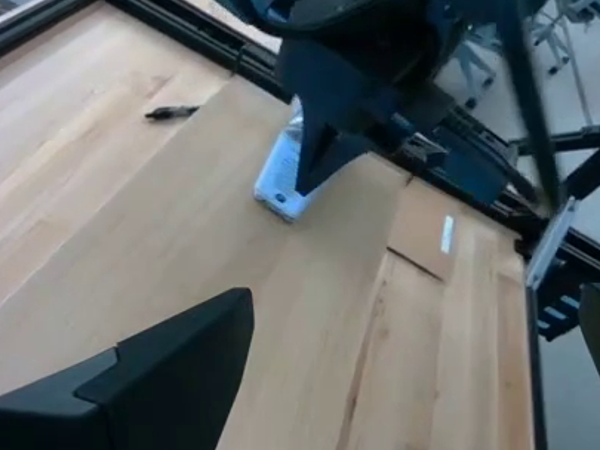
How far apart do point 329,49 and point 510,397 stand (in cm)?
51.2

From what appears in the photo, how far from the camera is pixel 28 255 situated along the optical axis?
0.450 metres

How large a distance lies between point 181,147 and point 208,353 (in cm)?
32.4

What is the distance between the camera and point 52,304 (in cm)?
28.6

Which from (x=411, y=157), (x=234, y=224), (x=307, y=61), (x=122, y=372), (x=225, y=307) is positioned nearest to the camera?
(x=122, y=372)

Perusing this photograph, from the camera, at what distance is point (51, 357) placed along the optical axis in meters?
0.270

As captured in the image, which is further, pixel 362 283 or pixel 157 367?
pixel 362 283

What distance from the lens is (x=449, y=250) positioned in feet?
2.189

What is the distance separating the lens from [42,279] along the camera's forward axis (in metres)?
0.292

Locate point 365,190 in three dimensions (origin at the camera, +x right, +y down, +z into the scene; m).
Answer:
(0.061, -0.032, 0.441)

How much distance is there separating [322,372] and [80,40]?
0.531 meters

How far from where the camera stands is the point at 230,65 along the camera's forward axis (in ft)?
2.304

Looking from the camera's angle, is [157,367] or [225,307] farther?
[225,307]

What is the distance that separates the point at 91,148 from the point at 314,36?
40.5cm

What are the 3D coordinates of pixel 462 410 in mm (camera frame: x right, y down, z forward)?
(182, 208, 516)

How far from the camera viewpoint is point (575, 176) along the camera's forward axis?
67.6 cm

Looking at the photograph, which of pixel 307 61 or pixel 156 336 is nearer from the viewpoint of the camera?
pixel 156 336

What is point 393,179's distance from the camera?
0.467 m

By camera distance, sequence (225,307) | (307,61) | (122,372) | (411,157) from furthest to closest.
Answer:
(411,157), (307,61), (225,307), (122,372)

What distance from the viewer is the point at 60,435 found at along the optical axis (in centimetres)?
5.5

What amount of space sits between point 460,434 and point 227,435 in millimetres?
325

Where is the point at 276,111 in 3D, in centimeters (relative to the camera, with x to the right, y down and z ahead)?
(-2.1, -10.7, 46.1)

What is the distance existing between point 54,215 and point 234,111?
0.197m
